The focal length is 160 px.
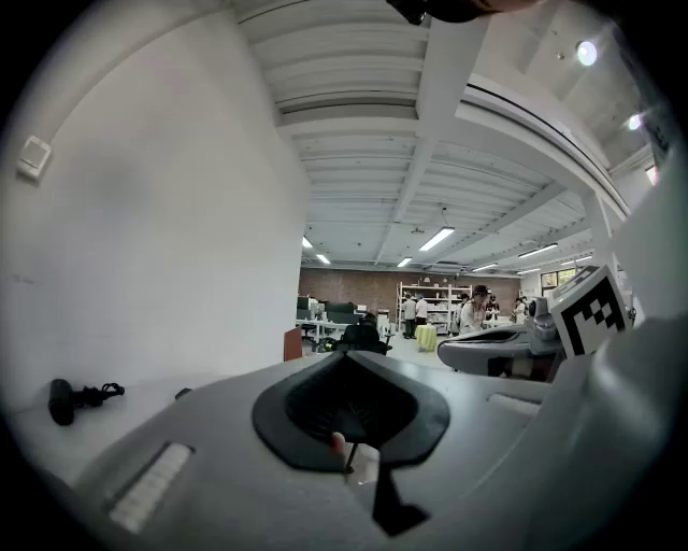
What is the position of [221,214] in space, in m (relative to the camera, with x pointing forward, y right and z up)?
(0.692, -0.618, 0.311)

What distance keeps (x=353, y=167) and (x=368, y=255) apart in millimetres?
3187

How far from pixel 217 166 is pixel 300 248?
133.1 centimetres

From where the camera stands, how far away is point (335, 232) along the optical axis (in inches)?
139.84

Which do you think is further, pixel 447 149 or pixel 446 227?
pixel 446 227

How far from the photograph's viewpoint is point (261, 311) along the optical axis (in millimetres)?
1137

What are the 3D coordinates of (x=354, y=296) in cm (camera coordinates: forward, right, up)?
(474.1, 36.5, -64.0)

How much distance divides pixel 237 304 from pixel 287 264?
763 millimetres

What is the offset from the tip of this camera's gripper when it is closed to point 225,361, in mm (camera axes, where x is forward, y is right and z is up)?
(623, -668, -435)

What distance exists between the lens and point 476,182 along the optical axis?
5.133ft

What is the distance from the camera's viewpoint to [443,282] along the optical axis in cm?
444.5

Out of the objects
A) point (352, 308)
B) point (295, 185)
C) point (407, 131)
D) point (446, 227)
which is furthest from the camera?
point (352, 308)

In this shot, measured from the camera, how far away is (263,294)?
1.17 metres

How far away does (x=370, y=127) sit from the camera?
1146 millimetres

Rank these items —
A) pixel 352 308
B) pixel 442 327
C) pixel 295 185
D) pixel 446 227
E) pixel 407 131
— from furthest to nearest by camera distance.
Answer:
pixel 442 327, pixel 352 308, pixel 446 227, pixel 295 185, pixel 407 131

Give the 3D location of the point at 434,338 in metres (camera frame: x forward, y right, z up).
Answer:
(3.811, 2.487, -1.702)

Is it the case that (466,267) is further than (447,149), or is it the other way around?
(466,267)

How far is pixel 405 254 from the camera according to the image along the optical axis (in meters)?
4.34

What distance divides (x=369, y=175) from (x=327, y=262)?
10.193 feet

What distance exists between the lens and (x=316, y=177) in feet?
6.26

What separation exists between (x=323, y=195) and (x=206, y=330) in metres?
2.29

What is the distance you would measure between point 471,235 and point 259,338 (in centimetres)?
428.4

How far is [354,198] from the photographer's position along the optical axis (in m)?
2.35

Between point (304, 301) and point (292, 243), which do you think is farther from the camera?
point (304, 301)

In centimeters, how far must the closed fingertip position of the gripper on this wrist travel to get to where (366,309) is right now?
471.0

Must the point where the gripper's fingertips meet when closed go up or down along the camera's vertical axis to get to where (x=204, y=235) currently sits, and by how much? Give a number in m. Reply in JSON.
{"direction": "up", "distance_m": 0.238}

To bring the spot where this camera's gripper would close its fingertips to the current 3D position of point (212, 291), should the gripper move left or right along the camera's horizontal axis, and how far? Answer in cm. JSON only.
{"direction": "left", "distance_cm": 64.9}
